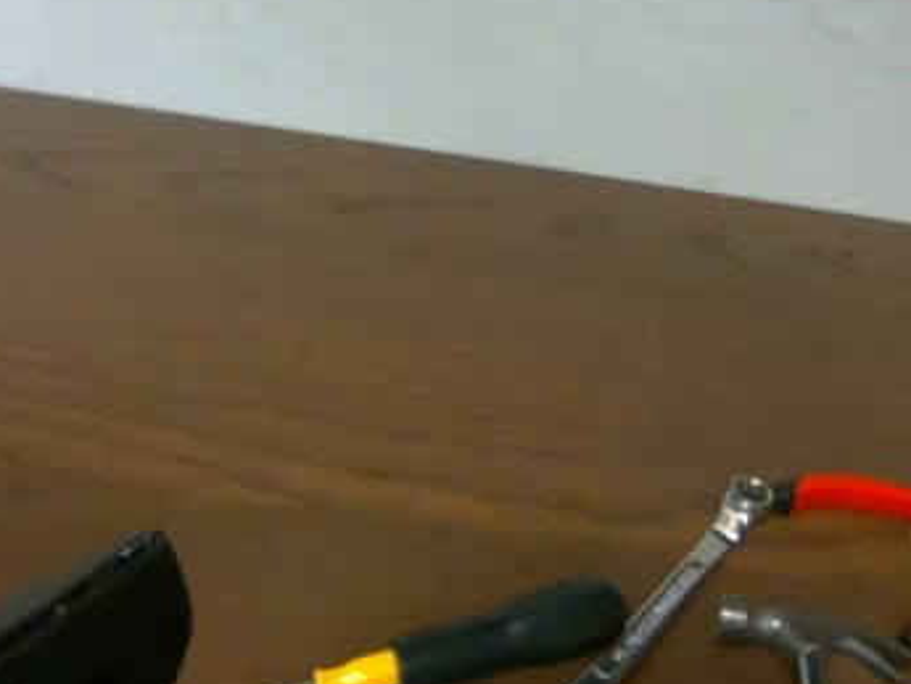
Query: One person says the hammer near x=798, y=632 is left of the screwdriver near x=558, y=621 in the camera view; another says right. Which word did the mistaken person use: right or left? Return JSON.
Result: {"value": "left"}
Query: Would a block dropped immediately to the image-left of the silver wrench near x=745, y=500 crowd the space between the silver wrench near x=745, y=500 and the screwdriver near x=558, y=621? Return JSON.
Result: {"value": "yes"}
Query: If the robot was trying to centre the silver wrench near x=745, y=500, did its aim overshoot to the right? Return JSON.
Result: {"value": "no"}
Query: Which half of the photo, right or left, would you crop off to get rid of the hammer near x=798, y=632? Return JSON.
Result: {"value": "right"}
